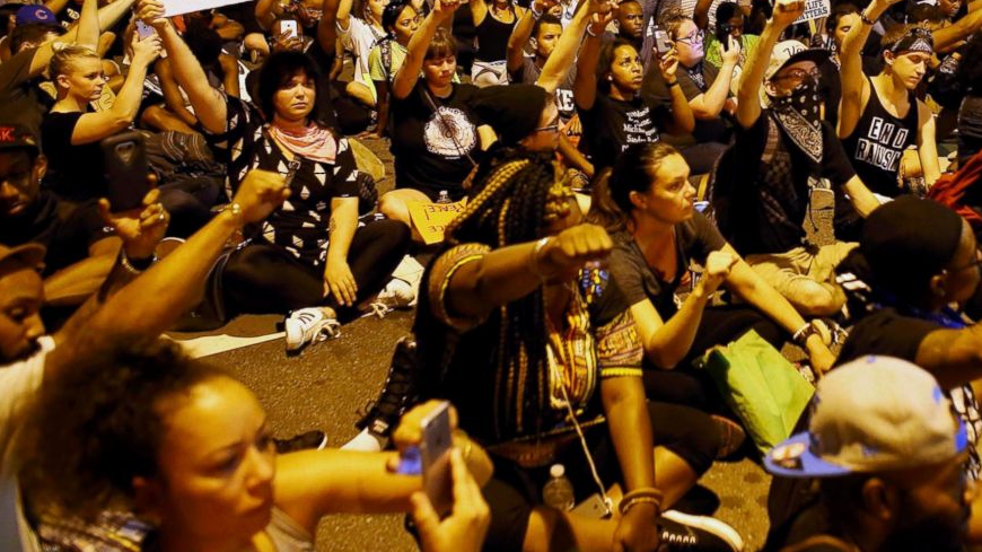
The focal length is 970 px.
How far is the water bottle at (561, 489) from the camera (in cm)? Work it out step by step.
Opposite edges: (554, 463), (562, 511)
Physical span ≈ 14.4 cm
Apparent span = √((562 - 554)² + (511 - 463)²) = 49 px
Distance = focal length × physical span / apparent span = 970 × 14.4 / 49 = 285.1 cm
